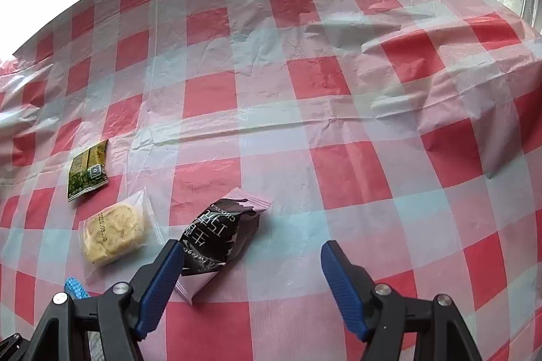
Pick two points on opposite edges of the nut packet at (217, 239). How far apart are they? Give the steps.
Real span ≈ 3.4 cm
Endpoints: (195, 218), (235, 257)
Span in the image = √((235 - 195)² + (257 - 218)²) = 56 px
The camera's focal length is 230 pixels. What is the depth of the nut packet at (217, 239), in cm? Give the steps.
Distance from the camera = focal length × real span / span in the image = 230 × 3.4 / 56 = 14.0 cm
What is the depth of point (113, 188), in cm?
18.6
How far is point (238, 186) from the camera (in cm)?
17.2
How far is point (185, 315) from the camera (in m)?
0.13
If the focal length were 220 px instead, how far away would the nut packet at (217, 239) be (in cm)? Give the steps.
Distance from the camera = focal length × real span / span in the image = 220 × 3.4 / 56 = 13.4 cm
